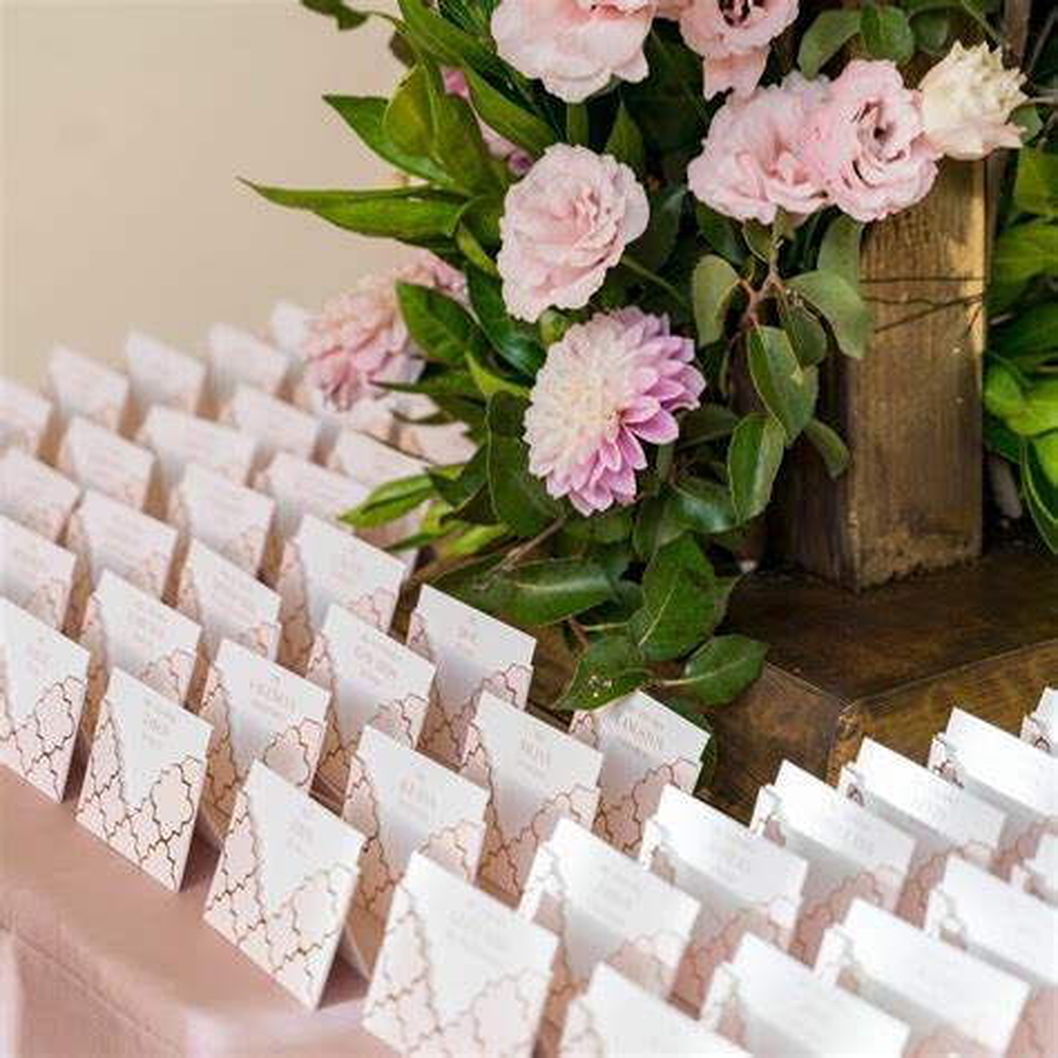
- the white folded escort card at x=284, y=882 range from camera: 1.54 metres
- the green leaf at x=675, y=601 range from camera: 1.69 metres
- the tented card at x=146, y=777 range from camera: 1.65 metres
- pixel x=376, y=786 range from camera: 1.59 metres
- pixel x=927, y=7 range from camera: 1.67 metres
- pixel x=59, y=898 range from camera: 1.62 metres
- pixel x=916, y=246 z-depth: 1.75 metres
